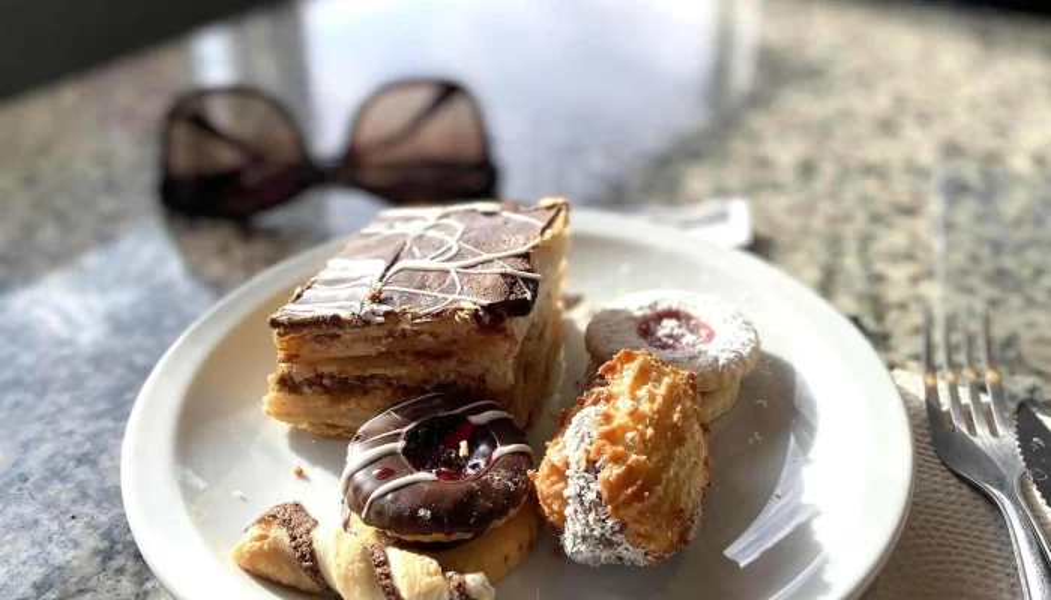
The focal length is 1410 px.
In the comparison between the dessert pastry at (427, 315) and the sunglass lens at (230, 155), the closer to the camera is the dessert pastry.
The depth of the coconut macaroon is 0.36 meters.
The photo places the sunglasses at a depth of 0.57 meters.
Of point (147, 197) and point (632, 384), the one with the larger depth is point (147, 197).
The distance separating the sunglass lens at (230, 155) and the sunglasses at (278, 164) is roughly 0.02 meters.
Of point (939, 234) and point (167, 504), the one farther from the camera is point (939, 234).
